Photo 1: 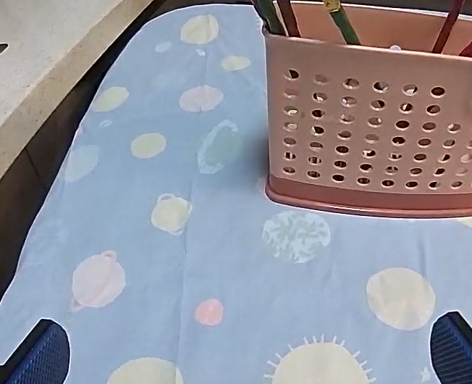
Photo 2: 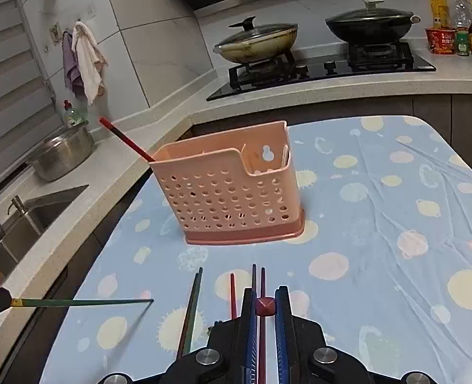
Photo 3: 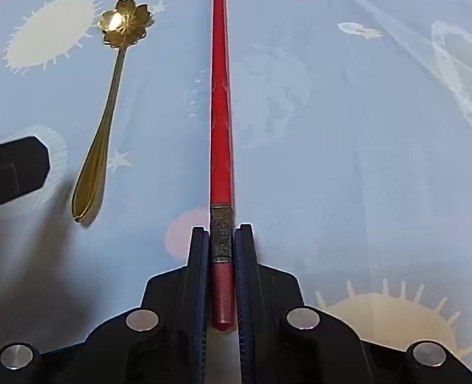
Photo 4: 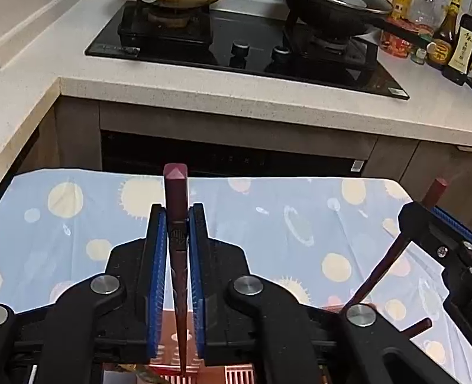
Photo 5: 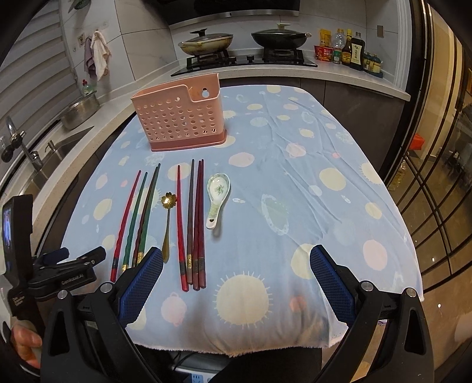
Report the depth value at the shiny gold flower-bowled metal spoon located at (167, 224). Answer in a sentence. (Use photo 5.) The camera is separated from the shiny gold flower-bowled metal spoon located at (167, 224) by 0.266 m.
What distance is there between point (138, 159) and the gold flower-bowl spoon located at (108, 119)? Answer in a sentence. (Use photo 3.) As the crow flies, point (138, 159) to the gold flower-bowl spoon located at (108, 119) is 0.027 m.
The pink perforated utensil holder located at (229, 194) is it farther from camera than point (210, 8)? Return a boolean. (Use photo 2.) False
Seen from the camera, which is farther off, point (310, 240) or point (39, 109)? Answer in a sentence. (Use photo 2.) Given point (310, 240) and point (39, 109), the farther one from the lens is point (39, 109).
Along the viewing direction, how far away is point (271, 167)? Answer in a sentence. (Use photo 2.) The camera sees point (271, 167) at a depth of 0.417 m.
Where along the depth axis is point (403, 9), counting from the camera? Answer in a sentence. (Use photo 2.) The range from the camera to point (403, 9) is 0.965 m.
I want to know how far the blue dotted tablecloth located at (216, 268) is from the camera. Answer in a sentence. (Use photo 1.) The blue dotted tablecloth located at (216, 268) lies at roughly 0.317 m from the camera.
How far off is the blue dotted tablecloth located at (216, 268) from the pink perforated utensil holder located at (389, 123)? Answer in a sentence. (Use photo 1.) Going straight from the pink perforated utensil holder located at (389, 123) to the blue dotted tablecloth located at (216, 268) covers 0.157 m.
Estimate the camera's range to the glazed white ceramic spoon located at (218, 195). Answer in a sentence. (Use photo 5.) From where the picture was taken, the glazed white ceramic spoon located at (218, 195) is about 0.290 m away.
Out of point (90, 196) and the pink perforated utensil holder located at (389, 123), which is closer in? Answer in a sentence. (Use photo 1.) Comparing point (90, 196) with the pink perforated utensil holder located at (389, 123), the nearer to the camera is the pink perforated utensil holder located at (389, 123).
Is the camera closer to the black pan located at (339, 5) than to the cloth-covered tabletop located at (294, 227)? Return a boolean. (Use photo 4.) False
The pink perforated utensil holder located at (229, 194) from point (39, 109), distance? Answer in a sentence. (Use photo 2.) The distance from the pink perforated utensil holder located at (229, 194) to point (39, 109) is 1.090 m.
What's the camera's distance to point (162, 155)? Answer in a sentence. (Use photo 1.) The estimated depth of point (162, 155) from the camera is 0.401 m.
